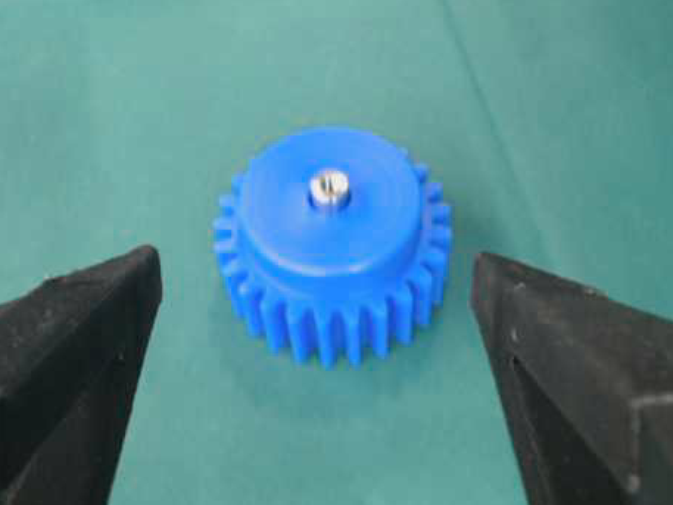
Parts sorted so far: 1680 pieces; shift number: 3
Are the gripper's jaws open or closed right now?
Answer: Open.
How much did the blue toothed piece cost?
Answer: Can't tell from the photo.
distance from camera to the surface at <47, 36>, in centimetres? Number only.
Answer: 41.1
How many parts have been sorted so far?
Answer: 1680 pieces.
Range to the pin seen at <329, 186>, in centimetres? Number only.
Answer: 30.3
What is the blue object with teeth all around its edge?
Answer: A gear.
